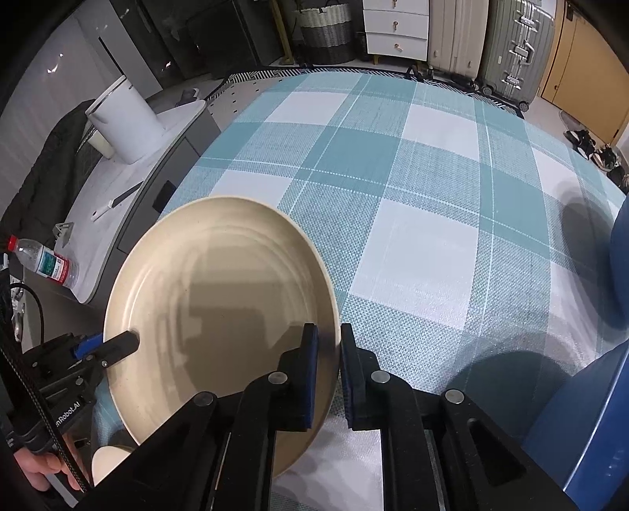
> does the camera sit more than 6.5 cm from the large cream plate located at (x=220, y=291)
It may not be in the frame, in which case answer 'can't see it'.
yes
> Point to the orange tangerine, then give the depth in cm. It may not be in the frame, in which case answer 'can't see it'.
can't see it
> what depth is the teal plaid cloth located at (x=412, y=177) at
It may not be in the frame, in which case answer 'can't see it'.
about 17.2 cm
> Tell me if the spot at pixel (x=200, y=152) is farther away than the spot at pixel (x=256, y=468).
yes
